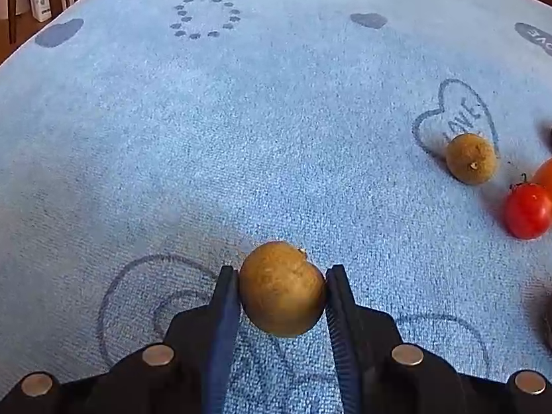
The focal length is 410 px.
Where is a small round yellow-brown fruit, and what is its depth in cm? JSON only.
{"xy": [282, 299], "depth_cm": 10.7}
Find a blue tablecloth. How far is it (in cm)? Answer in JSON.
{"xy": [153, 133], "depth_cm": 19.5}
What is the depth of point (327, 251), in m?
0.164
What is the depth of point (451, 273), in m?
0.162
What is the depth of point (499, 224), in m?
0.183
